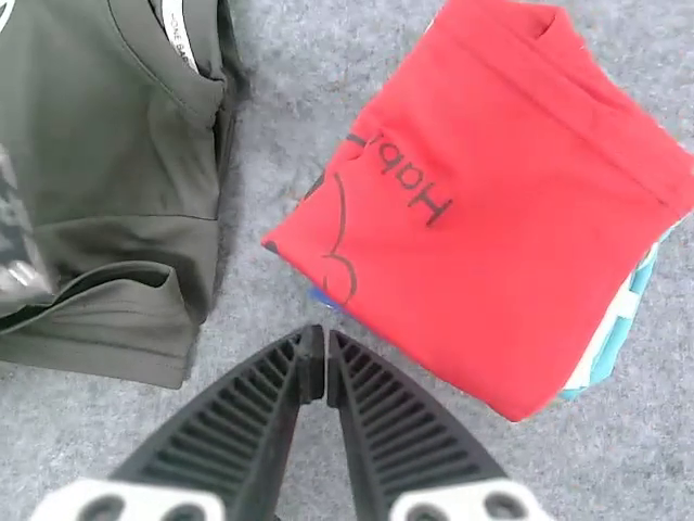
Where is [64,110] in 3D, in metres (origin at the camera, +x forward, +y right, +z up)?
(0.264, -0.158, 0.081)

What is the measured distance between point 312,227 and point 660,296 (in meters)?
0.235

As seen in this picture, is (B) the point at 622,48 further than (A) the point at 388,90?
Yes

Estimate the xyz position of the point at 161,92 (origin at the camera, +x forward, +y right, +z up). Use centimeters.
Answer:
(25.9, -10.4, 8.9)

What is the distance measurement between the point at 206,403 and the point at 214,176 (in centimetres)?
19.1

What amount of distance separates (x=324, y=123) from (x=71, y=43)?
0.142 meters

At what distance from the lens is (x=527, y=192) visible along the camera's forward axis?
0.754 feet

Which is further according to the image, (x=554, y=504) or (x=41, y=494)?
(x=554, y=504)

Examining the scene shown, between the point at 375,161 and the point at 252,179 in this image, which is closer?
the point at 375,161

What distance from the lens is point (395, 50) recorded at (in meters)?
0.288

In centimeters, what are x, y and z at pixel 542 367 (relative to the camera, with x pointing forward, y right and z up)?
(20.9, 7.9, -4.5)

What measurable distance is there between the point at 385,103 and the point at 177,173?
0.397ft

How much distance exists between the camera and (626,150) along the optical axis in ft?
0.749

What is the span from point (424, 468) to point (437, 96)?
0.627ft

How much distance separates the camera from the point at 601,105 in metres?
0.228

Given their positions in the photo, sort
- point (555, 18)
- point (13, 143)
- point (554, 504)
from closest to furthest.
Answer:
point (555, 18)
point (13, 143)
point (554, 504)

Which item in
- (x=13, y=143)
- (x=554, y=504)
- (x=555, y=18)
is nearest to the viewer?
(x=555, y=18)

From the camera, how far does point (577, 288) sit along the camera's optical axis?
218 mm

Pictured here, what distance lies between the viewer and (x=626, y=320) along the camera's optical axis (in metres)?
0.275

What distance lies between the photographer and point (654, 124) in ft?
0.757

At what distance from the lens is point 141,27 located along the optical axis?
0.816ft

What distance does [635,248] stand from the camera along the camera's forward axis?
22.5 cm

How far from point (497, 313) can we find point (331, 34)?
0.604 feet
